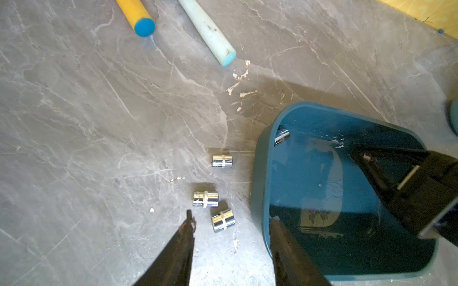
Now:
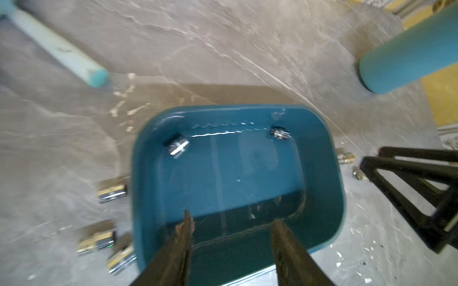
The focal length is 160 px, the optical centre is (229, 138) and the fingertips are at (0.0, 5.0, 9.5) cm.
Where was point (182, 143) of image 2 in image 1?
[284, 134]
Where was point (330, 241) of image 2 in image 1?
[413, 275]
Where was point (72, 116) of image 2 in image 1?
[199, 86]
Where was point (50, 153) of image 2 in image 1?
[180, 112]
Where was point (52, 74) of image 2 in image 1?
[191, 46]
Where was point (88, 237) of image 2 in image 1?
[199, 192]
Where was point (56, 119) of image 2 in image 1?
[188, 84]
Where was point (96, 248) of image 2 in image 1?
[206, 204]
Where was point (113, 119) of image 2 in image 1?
[228, 97]
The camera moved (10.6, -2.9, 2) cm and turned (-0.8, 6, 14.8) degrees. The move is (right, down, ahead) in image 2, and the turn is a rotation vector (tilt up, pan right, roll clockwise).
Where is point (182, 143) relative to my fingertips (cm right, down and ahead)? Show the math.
In image 1: (284, 134)
Lens distortion: small
Without the rotation = (284, 134) rotated by (0.8, -6, -14.8) degrees = (263, 121)
Parallax in x = 263 − 182 = 81 px
Pixels from centre = 263 − 229 = 34 px
Depth = (focal length × move right − pixels from centre × move ahead) ÷ parallax = (160 × 10.6 − 34 × 2) ÷ 81 = (1696 − 68) ÷ 81 = 1628 ÷ 81 = 20.1 cm
Right of the camera = (x − centre x) × depth ÷ focal length = (182 − 229) × 20.1 ÷ 160 = -5.9 cm
Down from the camera = (y − centre y) × depth ÷ focal length = (143 − 138) × 20.1 ÷ 160 = 0.6 cm
From the fingertips = (right, down, depth) − fingertips = (-5.9, 0.6, 20.1) − (0.0, 5.0, 9.5) = (-5.9, -4.4, 10.6) cm
Between the fingers? no
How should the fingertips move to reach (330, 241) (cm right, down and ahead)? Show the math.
In image 1: (413, 275)
Lens distortion: small
Without the rotation = (413, 275) rotated by (0.8, -6, -14.8) degrees = (401, 213)
Parallax in x = 401 − 330 = 71 px
Pixels from centre = 401 − 229 = 172 px
Depth = (focal length × move right − pixels from centre × move ahead) ÷ parallax = (160 × 10.6 − 172 × 2) ÷ 71 = (1696 − 344) ÷ 71 = 1352 ÷ 71 = 19.0 cm
Right of the camera ≈ 12.1 cm
Down from the camera ≈ 11.5 cm
From the fingertips = (right, down, depth) − fingertips = (12.1, 11.5, 19.0) − (0.0, 5.0, 9.5) = (12.1, 6.5, 9.5) cm
Between the fingers? no
